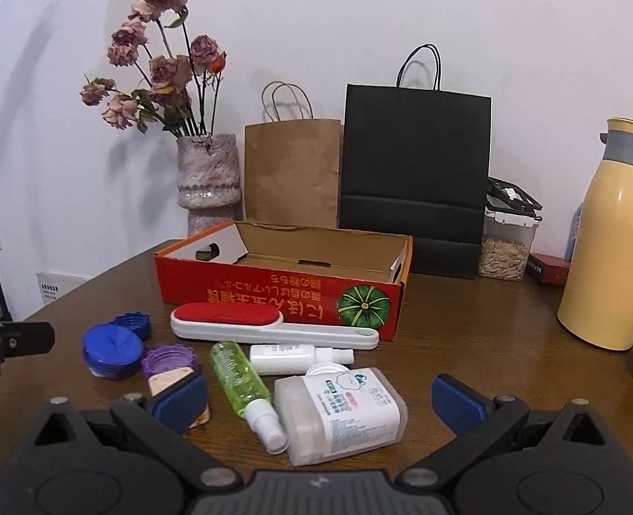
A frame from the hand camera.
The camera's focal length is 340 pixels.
Say the depth of point [362, 357]. Give it in meters. Leave out the unit.
Answer:
0.345
Work out which of point [244, 242] and point [313, 372] is closer to the camera.
Answer:
point [313, 372]
Let me know the depth of point [304, 220]. Give it in meters. Leave out the unit.
Answer:
0.658
